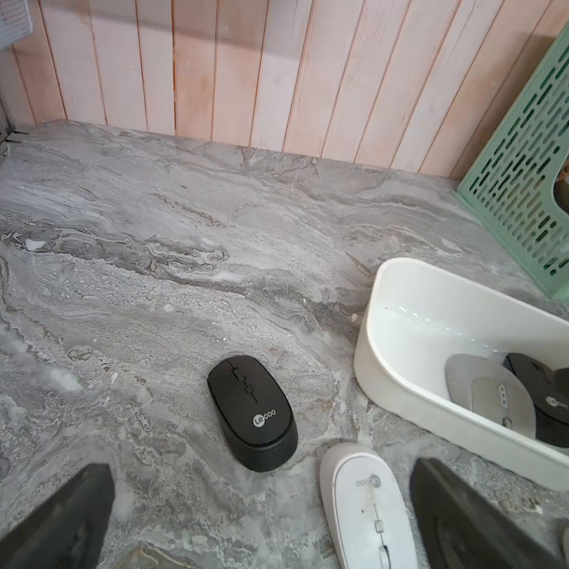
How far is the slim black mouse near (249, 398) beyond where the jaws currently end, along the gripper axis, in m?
Still 0.134m.

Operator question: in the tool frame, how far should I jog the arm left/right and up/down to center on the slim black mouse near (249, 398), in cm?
Go 1.0cm left and 10.4cm down.

